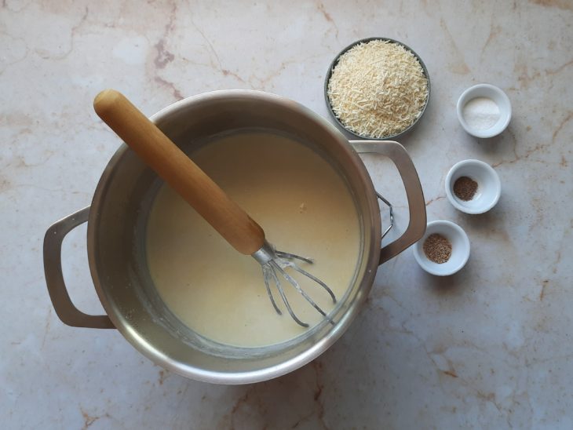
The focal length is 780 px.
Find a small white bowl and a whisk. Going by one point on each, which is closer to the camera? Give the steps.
Small white bowl: at (456, 249), depth: about 77.8 cm
Whisk: at (204, 198), depth: about 62.2 cm
Comparison: 62.2 < 77.8
Answer: whisk
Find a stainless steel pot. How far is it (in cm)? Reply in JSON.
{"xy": [129, 238], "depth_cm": 71.8}
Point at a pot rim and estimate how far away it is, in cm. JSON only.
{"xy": [259, 372], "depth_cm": 63.4}
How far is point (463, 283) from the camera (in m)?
0.781
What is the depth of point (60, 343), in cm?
79.4
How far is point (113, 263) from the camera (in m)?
0.692
